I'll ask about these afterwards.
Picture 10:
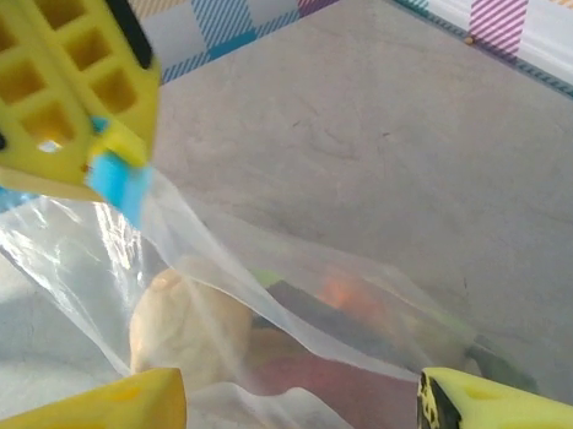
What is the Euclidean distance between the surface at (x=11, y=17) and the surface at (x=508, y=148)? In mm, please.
494

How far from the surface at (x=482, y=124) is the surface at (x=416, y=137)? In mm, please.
75

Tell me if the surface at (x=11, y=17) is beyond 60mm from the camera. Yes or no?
Yes.

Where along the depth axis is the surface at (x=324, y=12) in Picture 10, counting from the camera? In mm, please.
765

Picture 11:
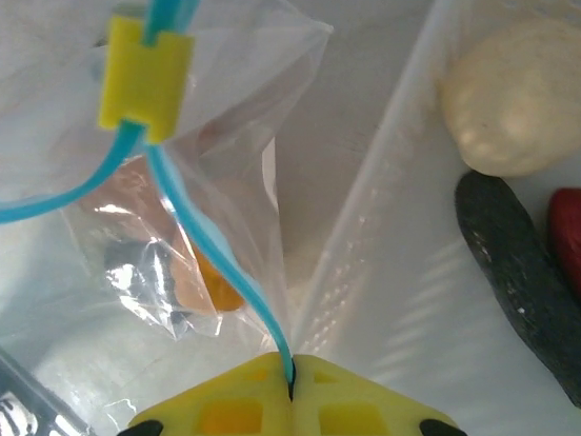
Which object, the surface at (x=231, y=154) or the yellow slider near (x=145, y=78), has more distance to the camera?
surface at (x=231, y=154)

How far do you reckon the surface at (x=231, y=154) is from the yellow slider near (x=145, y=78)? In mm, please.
236

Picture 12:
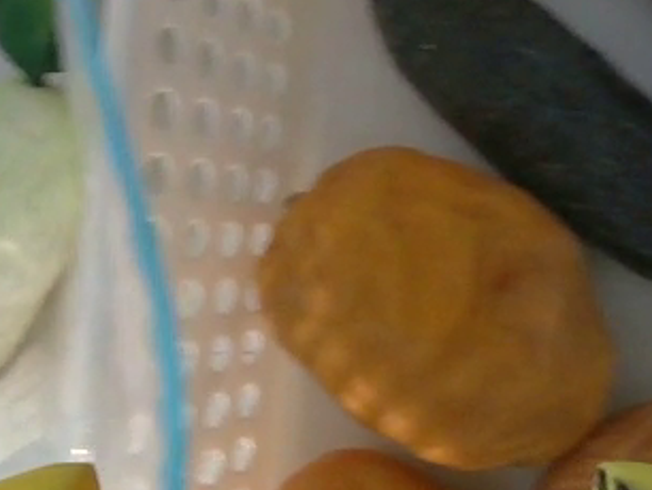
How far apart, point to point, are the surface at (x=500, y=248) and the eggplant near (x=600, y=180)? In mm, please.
27

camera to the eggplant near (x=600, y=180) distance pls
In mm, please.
182

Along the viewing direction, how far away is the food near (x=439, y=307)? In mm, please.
175

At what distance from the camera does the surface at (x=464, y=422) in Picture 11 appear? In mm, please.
255

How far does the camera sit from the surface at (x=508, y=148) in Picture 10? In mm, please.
505

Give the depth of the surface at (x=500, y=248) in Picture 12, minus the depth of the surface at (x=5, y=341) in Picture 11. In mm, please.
-239

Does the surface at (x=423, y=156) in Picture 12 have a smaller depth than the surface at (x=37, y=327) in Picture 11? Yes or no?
Yes.

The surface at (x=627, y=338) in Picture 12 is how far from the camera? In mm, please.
207

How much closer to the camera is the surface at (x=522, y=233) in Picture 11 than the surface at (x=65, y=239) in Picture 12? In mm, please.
42

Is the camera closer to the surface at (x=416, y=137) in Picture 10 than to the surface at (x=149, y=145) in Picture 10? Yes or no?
No.

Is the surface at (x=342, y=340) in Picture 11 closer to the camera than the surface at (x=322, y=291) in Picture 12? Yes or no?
No.

